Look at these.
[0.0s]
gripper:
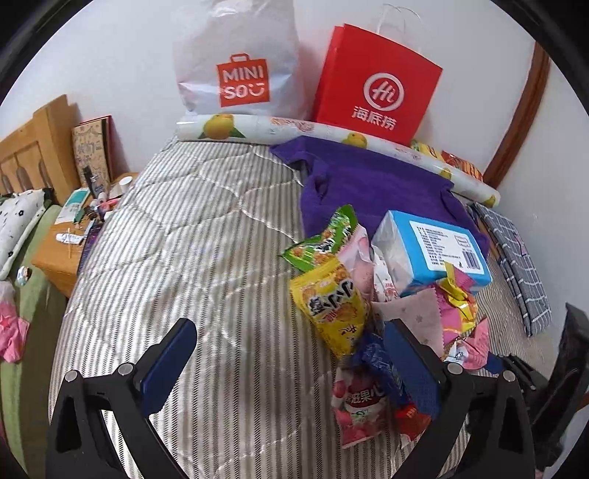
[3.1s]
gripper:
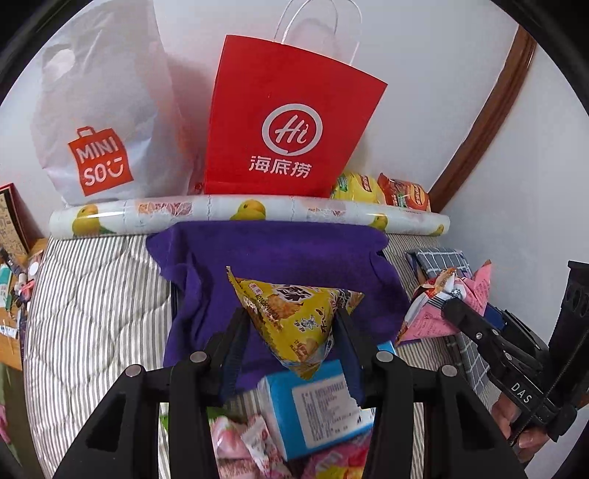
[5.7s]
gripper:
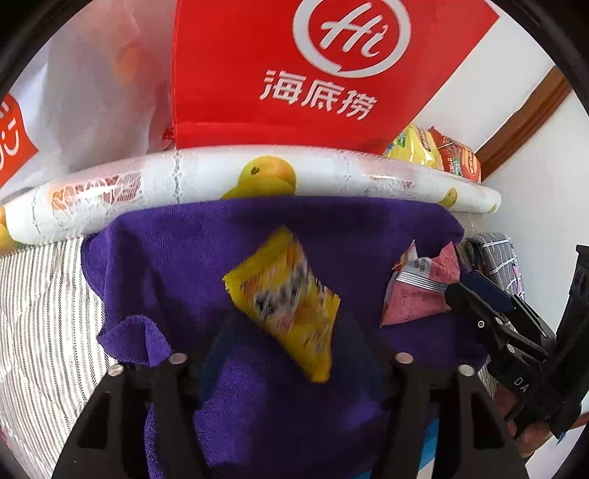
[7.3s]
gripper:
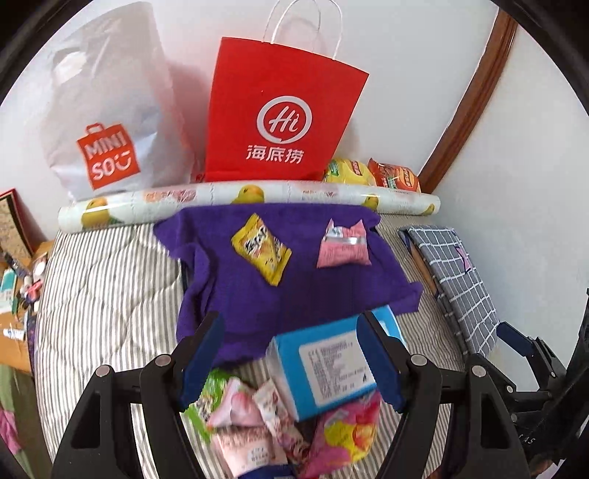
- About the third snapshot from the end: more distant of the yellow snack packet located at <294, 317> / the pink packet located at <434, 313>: pink packet
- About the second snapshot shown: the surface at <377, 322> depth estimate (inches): 12
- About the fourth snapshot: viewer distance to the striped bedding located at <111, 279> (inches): 9
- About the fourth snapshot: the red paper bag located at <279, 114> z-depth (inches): 11
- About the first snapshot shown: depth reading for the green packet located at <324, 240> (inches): 8
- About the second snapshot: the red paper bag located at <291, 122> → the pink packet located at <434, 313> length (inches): 11
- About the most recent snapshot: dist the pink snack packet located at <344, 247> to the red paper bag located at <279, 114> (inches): 9
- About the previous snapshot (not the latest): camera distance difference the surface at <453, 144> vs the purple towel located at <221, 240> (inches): 6
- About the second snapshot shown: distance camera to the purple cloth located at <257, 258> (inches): 13
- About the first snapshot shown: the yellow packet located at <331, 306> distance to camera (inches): 7
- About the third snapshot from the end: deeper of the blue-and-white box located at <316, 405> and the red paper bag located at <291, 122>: red paper bag
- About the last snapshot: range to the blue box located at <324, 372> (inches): 8
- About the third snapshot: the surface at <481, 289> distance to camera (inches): 6
